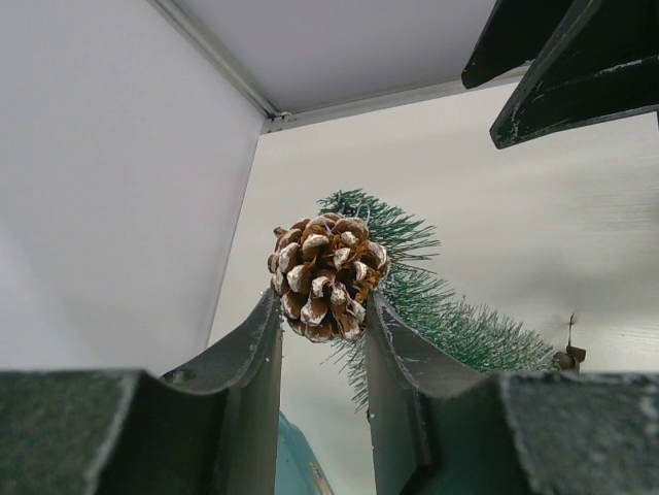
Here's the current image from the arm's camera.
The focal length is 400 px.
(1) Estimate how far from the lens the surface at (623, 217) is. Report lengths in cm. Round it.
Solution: The depth is 50 cm.
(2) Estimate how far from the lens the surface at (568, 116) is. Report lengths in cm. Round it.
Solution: The depth is 20 cm.
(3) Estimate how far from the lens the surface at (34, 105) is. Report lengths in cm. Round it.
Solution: The depth is 54 cm.
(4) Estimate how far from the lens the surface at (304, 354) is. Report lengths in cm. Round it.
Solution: The depth is 65 cm.
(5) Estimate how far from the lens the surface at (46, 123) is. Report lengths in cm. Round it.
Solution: The depth is 55 cm.
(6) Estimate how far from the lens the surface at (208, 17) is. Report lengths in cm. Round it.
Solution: The depth is 74 cm.
